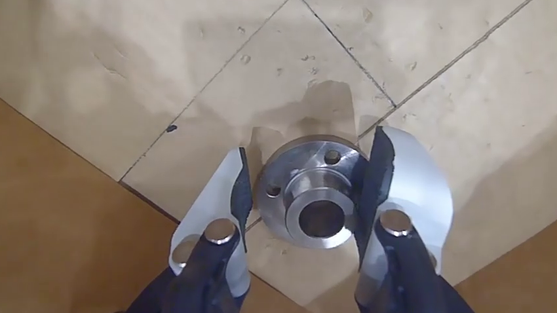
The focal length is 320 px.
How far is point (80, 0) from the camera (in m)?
0.11
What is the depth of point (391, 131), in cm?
11.5
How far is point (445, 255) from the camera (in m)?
0.17
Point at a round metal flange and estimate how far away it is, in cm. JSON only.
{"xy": [305, 184], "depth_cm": 12.2}
